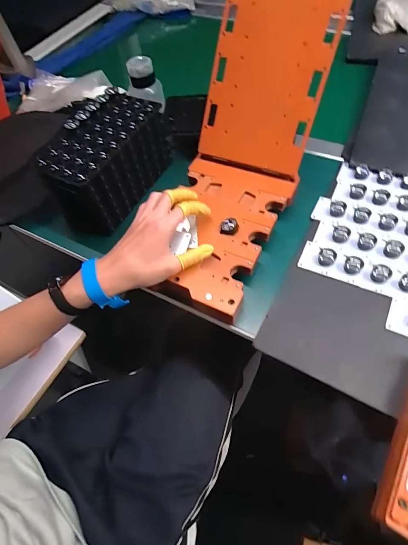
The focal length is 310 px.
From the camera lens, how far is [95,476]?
16.99 inches

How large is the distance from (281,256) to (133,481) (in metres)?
0.365

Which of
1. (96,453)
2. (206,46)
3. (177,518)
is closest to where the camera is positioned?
(177,518)

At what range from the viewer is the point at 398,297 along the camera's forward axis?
0.380 metres

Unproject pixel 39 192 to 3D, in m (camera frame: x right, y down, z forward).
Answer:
(-0.278, -0.135, 0.523)

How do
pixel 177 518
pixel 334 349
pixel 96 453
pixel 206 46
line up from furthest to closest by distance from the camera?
1. pixel 206 46
2. pixel 96 453
3. pixel 177 518
4. pixel 334 349

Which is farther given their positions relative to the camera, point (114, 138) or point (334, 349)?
point (114, 138)

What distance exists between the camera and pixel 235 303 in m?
0.369

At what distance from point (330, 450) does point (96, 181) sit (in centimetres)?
73.4

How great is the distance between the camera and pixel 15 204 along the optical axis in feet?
1.721

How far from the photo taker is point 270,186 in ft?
1.504

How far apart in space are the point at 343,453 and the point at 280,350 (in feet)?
1.608

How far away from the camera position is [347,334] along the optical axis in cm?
36.8

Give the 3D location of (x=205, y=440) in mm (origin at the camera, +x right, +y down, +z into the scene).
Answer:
(1, 236, 434)

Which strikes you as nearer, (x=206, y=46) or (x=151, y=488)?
(x=151, y=488)

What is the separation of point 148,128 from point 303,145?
22.9 centimetres

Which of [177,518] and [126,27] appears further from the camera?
[126,27]

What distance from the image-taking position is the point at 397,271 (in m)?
0.391

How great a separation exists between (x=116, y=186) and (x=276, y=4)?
0.316 metres

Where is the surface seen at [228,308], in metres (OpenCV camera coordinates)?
(0.029, 0.043, 0.368)

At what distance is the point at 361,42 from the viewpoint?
69.5 cm

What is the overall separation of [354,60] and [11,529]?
0.988m

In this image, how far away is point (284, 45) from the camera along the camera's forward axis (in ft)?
1.309
